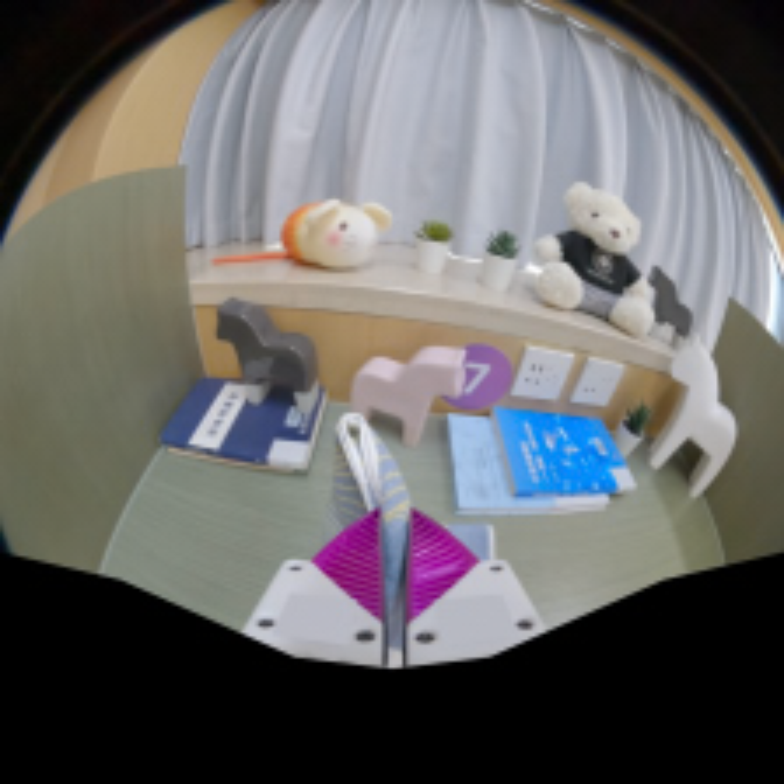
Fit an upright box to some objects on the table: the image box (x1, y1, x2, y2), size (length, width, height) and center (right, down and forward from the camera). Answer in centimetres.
1. light blue book: [448, 413, 609, 514]; [23.9, 16.8, 1.8]; [19.9, 10.8, 41.2] cm

